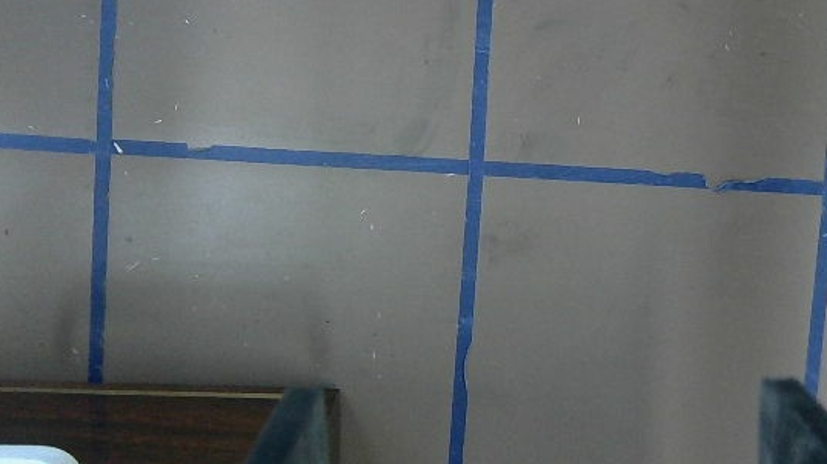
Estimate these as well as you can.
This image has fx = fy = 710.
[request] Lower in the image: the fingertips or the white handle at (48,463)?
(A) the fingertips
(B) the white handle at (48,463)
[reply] B
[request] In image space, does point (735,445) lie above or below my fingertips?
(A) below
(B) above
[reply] A
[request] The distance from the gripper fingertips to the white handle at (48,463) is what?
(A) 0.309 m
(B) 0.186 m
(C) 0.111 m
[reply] A
